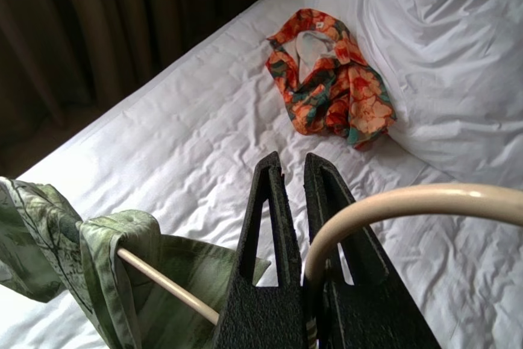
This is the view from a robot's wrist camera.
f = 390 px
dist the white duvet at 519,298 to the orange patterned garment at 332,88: 59 centimetres.
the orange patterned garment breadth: 22 centimetres.
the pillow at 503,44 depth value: 77 centimetres.
